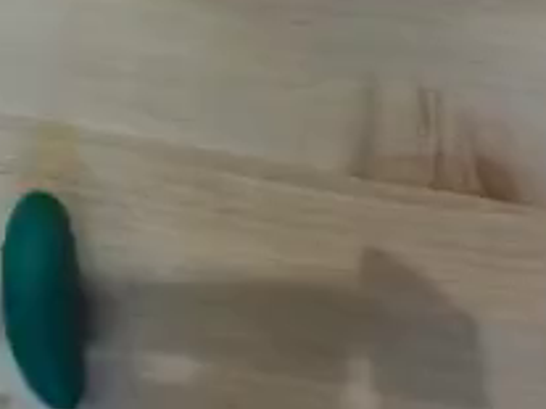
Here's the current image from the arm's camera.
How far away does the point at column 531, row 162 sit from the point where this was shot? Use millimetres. 465 millimetres, roughly.
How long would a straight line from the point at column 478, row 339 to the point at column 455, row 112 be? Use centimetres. approx 10.6 centimetres
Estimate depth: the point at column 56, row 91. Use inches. 17.5 inches or so.
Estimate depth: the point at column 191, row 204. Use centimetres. The camera is 44.0 centimetres from the point at column 191, row 204.
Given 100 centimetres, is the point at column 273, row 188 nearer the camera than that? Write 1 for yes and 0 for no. 1
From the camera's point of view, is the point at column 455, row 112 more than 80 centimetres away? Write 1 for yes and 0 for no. 0
